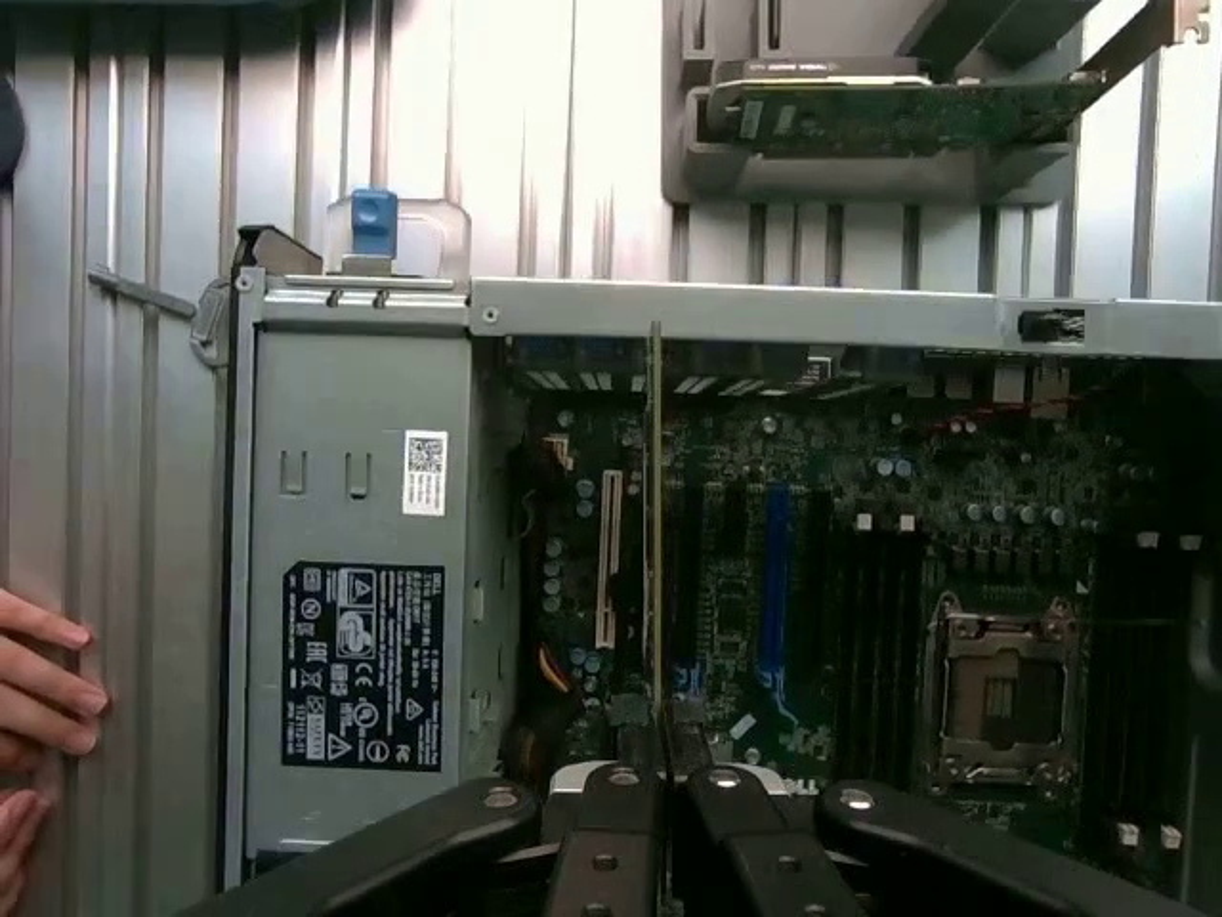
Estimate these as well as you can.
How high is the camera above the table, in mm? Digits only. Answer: 391
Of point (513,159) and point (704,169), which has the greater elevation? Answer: point (704,169)
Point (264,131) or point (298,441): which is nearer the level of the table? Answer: point (264,131)
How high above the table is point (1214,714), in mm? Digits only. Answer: 34
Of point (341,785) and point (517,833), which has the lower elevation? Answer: point (341,785)
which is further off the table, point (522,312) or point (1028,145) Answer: point (522,312)
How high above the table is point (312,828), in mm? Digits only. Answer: 163
